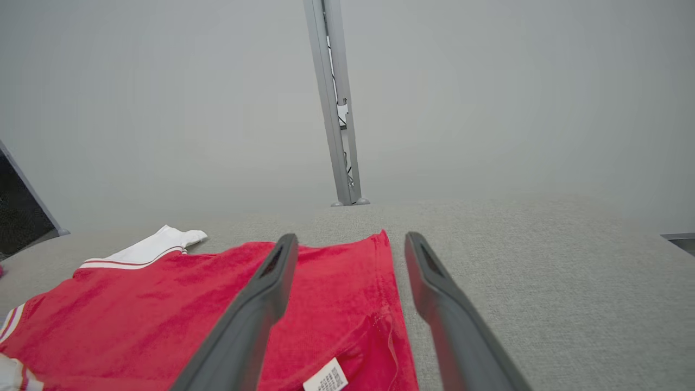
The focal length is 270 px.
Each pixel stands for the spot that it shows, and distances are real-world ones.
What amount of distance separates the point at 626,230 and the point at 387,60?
51.9cm

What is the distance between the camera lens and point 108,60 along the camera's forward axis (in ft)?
2.048

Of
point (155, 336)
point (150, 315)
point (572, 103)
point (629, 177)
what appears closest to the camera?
point (155, 336)

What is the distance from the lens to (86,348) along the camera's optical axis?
22.9 centimetres

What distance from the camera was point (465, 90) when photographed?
59.8cm

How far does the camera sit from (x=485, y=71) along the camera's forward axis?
575mm

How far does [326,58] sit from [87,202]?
0.876 metres

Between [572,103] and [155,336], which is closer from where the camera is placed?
[155,336]

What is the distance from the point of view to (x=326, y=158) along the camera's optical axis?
2.294 ft

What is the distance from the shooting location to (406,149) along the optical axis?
0.677 metres

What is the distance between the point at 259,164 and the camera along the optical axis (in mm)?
722

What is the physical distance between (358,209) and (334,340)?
0.247 metres

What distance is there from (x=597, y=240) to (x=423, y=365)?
260 millimetres

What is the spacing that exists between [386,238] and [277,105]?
0.503 m

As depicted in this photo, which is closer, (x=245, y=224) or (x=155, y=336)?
(x=155, y=336)

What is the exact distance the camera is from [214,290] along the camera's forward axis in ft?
0.862

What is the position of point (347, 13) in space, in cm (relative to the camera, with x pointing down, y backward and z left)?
(-42.5, -55.2, -0.3)

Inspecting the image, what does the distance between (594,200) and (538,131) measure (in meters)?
0.320

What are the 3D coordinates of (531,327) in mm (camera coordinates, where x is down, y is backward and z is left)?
(86, -204, -145)

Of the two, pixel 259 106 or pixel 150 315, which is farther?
pixel 259 106

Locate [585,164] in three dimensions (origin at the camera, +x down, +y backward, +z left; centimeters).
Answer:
(-13.1, -64.3, -59.3)

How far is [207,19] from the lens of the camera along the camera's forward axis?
1.868 feet

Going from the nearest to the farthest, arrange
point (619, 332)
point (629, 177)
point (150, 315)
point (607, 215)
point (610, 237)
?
point (619, 332)
point (150, 315)
point (610, 237)
point (607, 215)
point (629, 177)
